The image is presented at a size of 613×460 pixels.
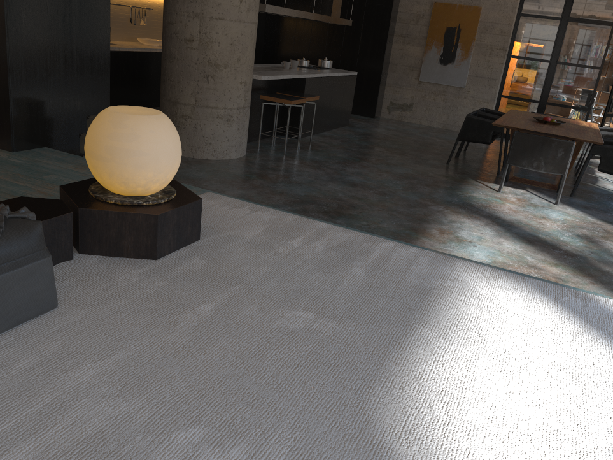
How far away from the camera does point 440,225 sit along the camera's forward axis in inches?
210

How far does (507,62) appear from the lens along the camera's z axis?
10.9 meters

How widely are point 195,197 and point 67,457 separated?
1644 mm

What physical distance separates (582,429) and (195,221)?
1.96m

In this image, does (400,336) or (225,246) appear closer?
(400,336)

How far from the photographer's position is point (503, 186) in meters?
7.18

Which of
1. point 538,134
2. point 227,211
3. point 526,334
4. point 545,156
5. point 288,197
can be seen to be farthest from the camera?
point 538,134

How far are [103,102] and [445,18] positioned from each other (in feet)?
26.5

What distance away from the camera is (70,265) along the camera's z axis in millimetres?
2527

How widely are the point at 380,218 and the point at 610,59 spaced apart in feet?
43.6

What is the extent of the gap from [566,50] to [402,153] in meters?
4.53

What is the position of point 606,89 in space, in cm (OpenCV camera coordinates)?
(824, -385, 1546)

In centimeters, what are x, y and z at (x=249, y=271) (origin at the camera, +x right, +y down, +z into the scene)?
(-27, 20, 270)

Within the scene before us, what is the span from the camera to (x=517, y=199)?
21.9ft

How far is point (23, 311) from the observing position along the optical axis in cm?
203

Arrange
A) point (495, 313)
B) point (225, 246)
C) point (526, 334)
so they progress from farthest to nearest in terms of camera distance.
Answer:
1. point (225, 246)
2. point (495, 313)
3. point (526, 334)

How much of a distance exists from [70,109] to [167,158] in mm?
2340

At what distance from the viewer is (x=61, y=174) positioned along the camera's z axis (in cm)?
382

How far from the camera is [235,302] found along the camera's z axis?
240cm

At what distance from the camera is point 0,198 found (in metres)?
3.25

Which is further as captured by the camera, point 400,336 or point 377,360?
point 400,336

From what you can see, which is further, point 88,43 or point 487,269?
point 88,43

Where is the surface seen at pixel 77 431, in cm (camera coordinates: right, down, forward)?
(-64, 56, 157)
